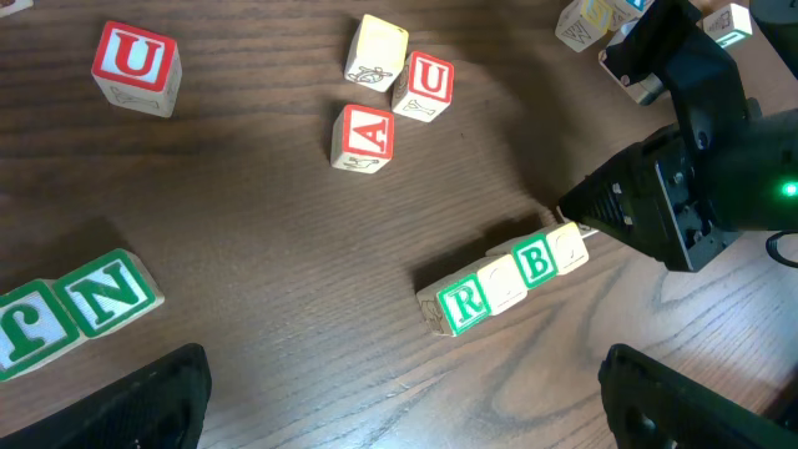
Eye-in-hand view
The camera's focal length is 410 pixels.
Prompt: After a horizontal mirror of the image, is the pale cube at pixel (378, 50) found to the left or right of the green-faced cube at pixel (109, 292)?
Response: left

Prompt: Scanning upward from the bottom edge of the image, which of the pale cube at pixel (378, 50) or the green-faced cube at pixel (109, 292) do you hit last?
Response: the pale cube

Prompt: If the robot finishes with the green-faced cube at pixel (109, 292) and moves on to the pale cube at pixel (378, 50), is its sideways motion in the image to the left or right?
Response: right

